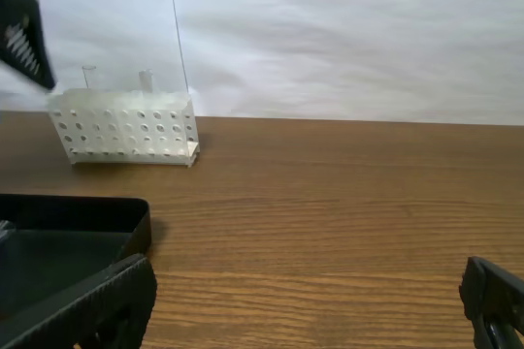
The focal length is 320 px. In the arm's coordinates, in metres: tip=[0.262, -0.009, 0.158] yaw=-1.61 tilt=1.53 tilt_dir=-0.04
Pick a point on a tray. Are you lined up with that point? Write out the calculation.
Tray: at (77, 215)
Where the gripper would land if lowered straight down: below the picture
Gap right in the picture: about -0.244 m
Gap up in the picture: about 0.191 m
Picture right, in the arm's axes = (cos(yaw), sin(yaw)) = (cos(-1.61), sin(-1.61)) = (-0.039, -0.999)
Picture up, in the arm's axes = (-sin(yaw), cos(yaw)) = (0.999, -0.039)
Move = gap right * picture right + gap up * picture up = -0.244 * (-0.039, -0.999) + 0.191 * (0.999, -0.039) = (0.200, 0.236) m
Goal = tip + move = (0.262, -0.009) + (0.200, 0.236) = (0.462, 0.227) m
Length of the move = sqrt(0.200^2 + 0.236^2) = 0.309 m
Lined up (within 0.02 m)? 0.309 >= 0.02, so no
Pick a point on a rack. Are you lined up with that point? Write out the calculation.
Rack: at (123, 130)
Where the gripper would land if lowered straight down: below the picture
Gap right in the picture: about -0.264 m
Gap up in the picture: about 0.341 m
Picture right, in the arm's axes = (cos(yaw), sin(yaw)) = (cos(-1.61), sin(-1.61)) = (-0.039, -0.999)
Picture up, in the arm's axes = (-sin(yaw), cos(yaw)) = (0.999, -0.039)
Move = gap right * picture right + gap up * picture up = -0.264 * (-0.039, -0.999) + 0.341 * (0.999, -0.039) = (0.351, 0.250) m
Goal = tip + move = (0.262, -0.009) + (0.351, 0.250) = (0.613, 0.241) m
Length of the move = sqrt(0.351^2 + 0.250^2) = 0.431 m
Lined up (within 0.02 m)? 0.431 >= 0.02, so no
